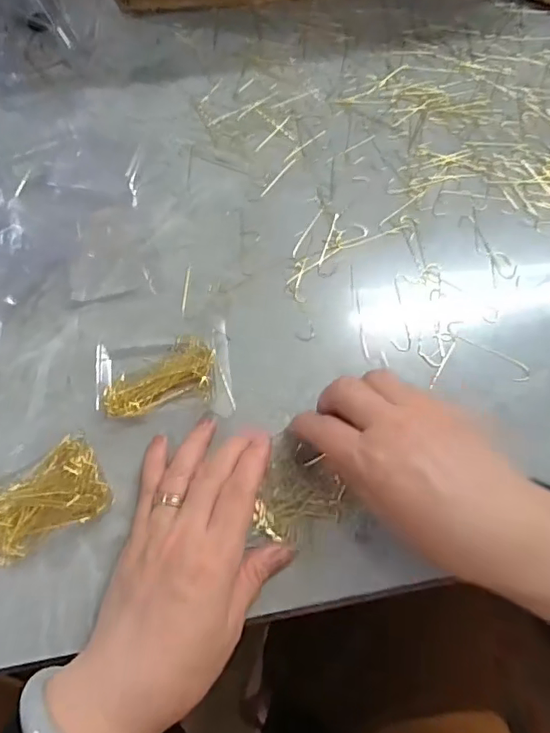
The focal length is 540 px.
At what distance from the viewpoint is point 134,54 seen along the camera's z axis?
48.6cm

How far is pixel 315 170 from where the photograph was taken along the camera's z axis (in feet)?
1.46

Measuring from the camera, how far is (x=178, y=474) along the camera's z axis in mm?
319

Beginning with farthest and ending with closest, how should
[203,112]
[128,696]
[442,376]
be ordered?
[203,112]
[442,376]
[128,696]

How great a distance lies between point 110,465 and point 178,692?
0.13 m

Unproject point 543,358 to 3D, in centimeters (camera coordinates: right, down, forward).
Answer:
(19.1, -0.7, 39.1)

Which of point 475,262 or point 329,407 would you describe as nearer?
point 329,407

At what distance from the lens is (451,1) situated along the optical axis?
55.5 centimetres

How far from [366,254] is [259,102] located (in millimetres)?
188

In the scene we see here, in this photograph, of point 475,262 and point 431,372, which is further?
point 475,262

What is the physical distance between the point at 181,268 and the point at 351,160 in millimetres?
180

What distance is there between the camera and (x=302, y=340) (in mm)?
382

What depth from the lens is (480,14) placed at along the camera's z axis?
54.8 centimetres

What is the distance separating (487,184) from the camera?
450 millimetres

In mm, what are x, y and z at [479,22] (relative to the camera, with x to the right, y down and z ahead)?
(218, -366, 544)

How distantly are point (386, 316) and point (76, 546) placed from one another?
9.99 inches

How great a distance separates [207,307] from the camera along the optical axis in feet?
1.27

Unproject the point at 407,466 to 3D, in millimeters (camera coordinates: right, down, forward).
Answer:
(66, 49, 277)

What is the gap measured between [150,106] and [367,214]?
220mm

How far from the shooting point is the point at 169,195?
0.43 meters

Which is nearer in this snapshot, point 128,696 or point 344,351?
point 128,696

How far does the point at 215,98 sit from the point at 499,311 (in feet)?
1.01

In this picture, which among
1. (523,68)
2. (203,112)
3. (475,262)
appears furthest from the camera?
(523,68)
